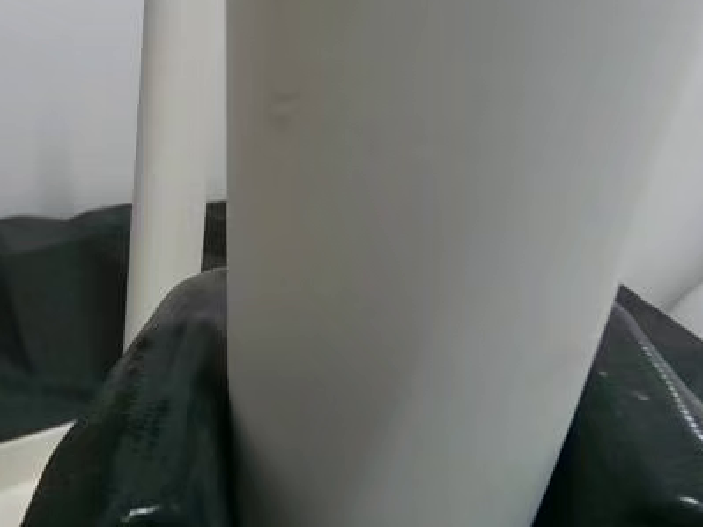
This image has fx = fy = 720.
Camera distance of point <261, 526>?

Approx. 0.068 m.

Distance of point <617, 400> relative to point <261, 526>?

Approx. 0.034 m.

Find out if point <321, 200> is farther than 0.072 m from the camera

No.

